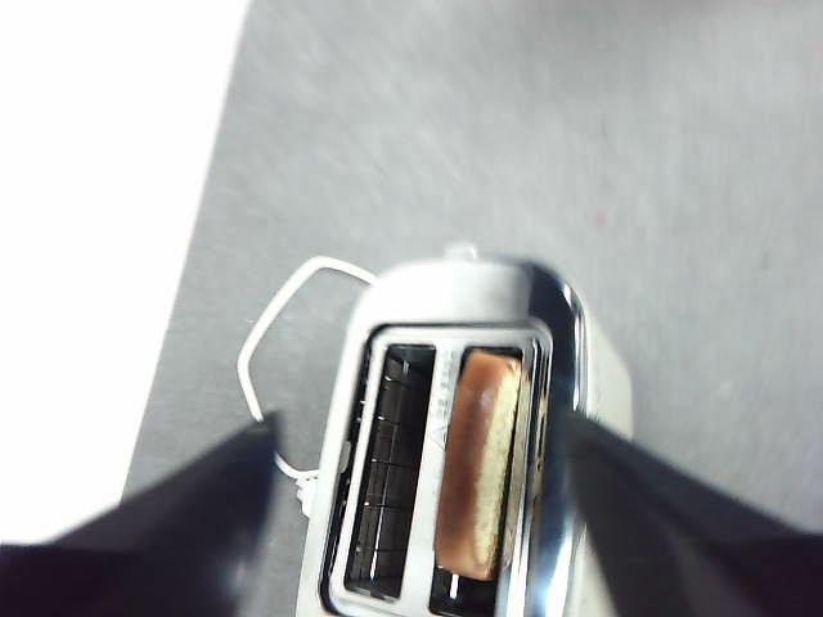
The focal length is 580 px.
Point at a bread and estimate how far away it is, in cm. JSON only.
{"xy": [479, 444], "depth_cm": 27.4}
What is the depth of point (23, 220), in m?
0.583
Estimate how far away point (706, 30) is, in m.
0.520
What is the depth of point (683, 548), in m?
0.082
